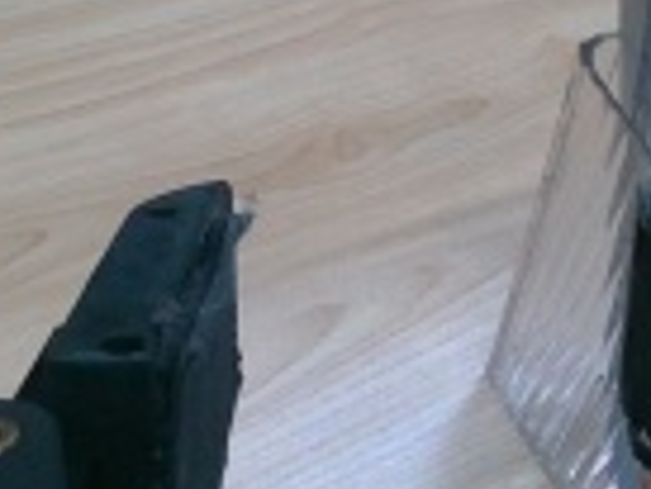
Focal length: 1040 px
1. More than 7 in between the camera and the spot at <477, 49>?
Yes
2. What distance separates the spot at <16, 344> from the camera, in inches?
About 11.3 in.
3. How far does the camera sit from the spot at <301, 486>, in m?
I'd estimate 0.269 m.
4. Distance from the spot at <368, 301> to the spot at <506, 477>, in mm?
It comes to 66 mm.
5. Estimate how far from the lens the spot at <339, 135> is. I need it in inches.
Depth: 13.9 in.
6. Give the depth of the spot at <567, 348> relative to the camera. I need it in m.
Its depth is about 0.251 m.
